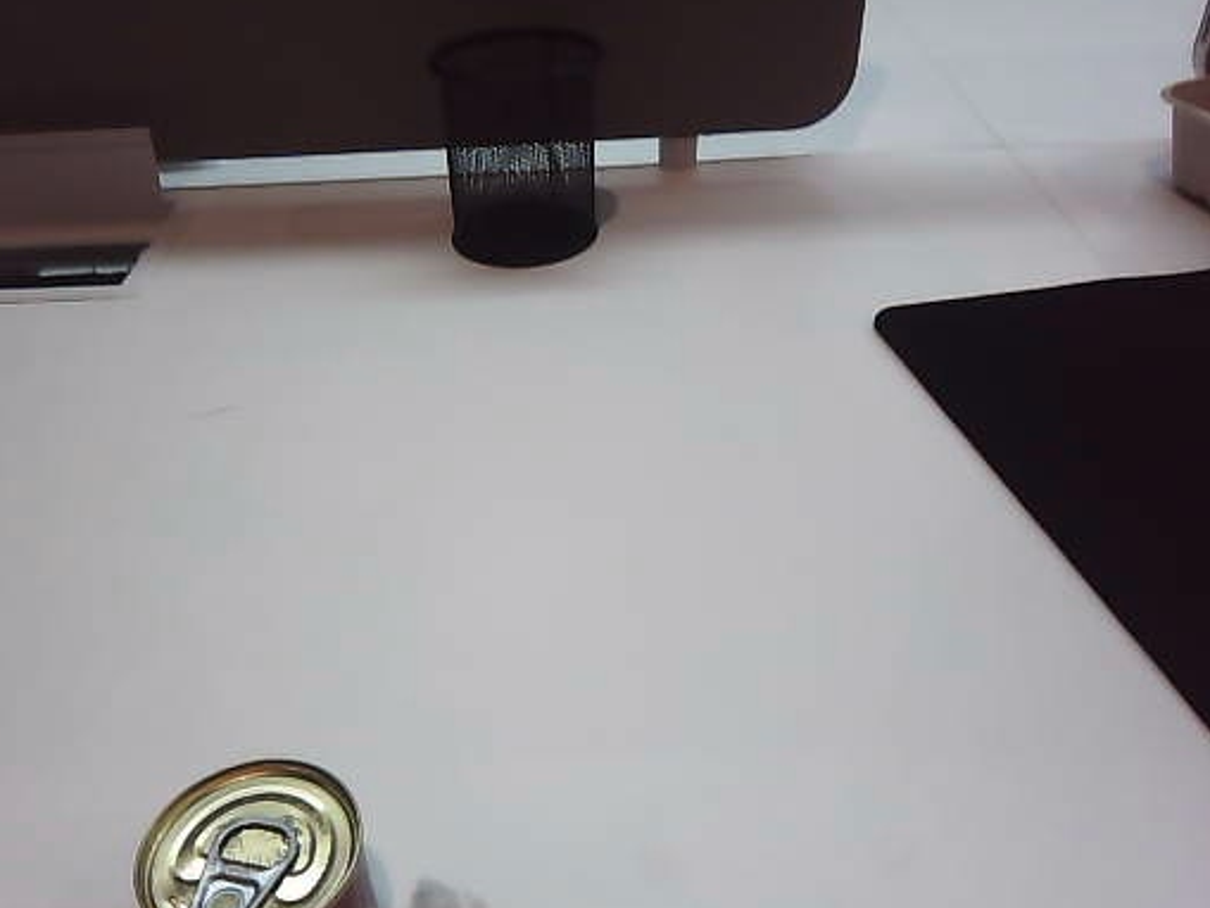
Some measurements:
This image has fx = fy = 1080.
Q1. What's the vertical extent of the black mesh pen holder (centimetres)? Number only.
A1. 9.7

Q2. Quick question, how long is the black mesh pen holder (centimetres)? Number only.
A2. 12.4

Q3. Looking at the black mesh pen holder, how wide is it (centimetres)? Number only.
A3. 7.8

